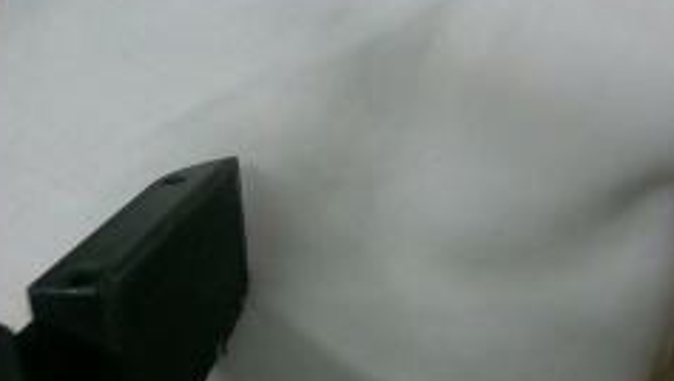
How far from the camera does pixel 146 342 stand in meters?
0.076

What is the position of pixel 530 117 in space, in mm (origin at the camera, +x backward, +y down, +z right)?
(-94, -11, 31)

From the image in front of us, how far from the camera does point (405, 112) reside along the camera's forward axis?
4.02 inches

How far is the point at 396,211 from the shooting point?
99mm

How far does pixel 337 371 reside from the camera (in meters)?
0.097

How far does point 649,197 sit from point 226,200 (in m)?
0.065

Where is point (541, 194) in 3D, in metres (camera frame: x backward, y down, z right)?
(-0.092, 0.001, 0.032)

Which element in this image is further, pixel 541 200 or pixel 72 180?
pixel 72 180

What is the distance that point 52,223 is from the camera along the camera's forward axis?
0.375ft

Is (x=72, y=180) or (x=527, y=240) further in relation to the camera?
(x=72, y=180)

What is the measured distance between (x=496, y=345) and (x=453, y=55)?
0.154 feet

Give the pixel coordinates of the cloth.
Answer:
(396, 143)

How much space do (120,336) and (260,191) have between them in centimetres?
4.0

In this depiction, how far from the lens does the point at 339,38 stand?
0.106m

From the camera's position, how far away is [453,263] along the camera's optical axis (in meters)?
0.095

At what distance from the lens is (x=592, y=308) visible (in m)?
0.090

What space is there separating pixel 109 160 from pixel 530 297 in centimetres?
7.6
